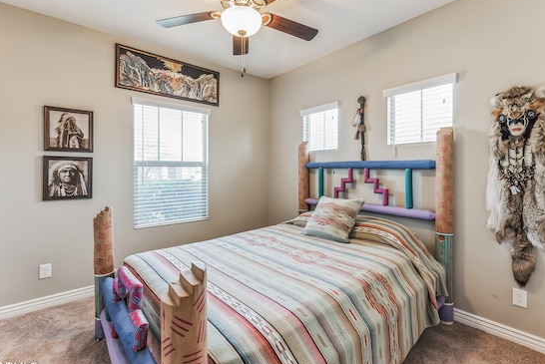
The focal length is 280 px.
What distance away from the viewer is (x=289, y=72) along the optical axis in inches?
152

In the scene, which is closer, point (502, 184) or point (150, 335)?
point (150, 335)

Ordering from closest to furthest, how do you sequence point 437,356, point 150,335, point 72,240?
point 150,335
point 437,356
point 72,240

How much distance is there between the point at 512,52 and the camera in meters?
1.94

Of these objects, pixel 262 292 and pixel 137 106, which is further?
pixel 137 106

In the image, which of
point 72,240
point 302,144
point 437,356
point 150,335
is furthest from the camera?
point 302,144

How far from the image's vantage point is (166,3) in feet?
7.67

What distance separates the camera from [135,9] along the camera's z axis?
2441 mm

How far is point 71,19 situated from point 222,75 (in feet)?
5.31

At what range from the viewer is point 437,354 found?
1889mm

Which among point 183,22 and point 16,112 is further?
point 16,112

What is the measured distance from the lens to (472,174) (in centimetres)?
217

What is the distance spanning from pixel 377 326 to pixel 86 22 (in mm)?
3518

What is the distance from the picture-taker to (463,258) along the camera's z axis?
2.25 meters

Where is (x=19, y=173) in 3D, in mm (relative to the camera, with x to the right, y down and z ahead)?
(-2230, -84, 2537)

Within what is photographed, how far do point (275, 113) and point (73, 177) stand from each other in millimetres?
2595

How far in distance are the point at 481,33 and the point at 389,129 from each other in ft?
3.35

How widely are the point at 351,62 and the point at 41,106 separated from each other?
10.2 feet

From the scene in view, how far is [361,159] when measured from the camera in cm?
292

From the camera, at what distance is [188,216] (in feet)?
11.6

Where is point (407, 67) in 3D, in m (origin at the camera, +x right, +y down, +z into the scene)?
(1.30, -1.10, 2.54)

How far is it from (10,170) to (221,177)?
6.67ft

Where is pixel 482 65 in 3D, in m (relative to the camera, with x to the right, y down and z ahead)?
(1.67, -0.93, 2.08)
